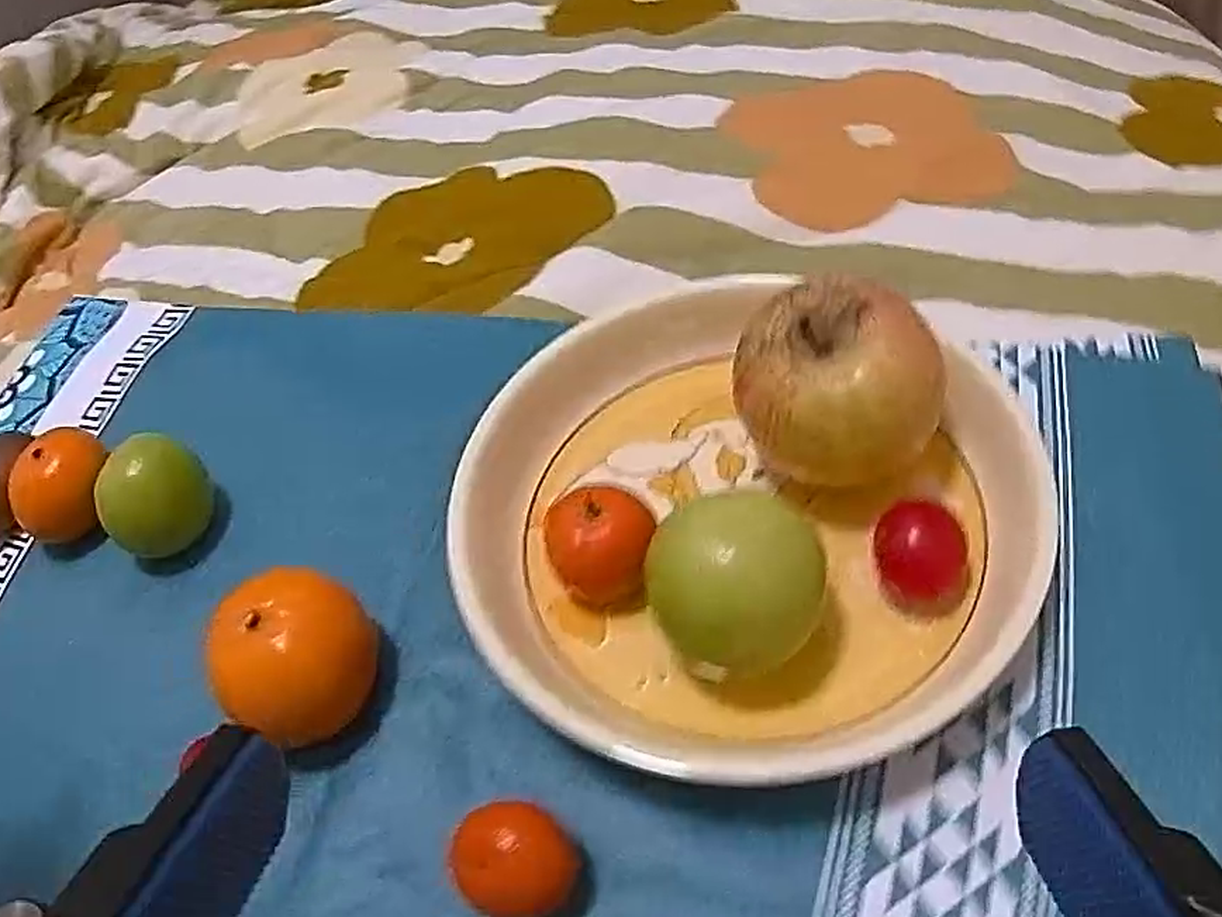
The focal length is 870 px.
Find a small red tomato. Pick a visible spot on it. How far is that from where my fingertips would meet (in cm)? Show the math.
Where the fingertips would meet: at (660, 727), depth ≈ 12.9 cm
Small red tomato: at (915, 541), depth ≈ 25.8 cm
Forward = object depth - fingertip depth = 25.8 - 12.9 = 12.9 cm
Right of the fingertips ≈ 8.0 cm
Down from the fingertips ≈ -2.0 cm
Straight-line distance = √(forward² + right² + down²) = √(12.9² + 8.0² + (-2.0)²) = 15.3 cm
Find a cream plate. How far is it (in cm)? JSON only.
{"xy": [603, 358], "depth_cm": 33.2}
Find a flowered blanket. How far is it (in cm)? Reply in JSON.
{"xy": [1041, 154], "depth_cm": 72.0}
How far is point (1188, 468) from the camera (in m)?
0.283
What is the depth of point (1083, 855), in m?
0.086
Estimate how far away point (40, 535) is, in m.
0.327
